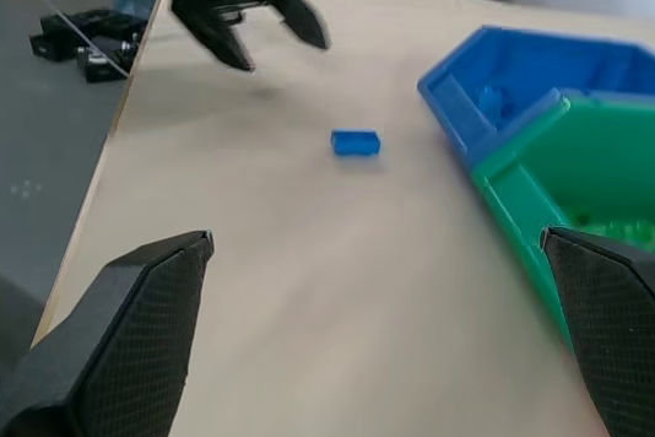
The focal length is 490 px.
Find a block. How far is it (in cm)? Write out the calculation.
Position in the image: (353, 143)
Edges: (331, 143), (380, 143)
Span in the image = 380 - 331 = 49 px
Physical span ≈ 3.2 cm
Distance from the camera = focal length × physical span / span in the image = 490 × 3.2 / 49 = 32.0 cm
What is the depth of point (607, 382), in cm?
7.9
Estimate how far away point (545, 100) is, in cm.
25.9
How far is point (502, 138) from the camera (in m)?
0.268
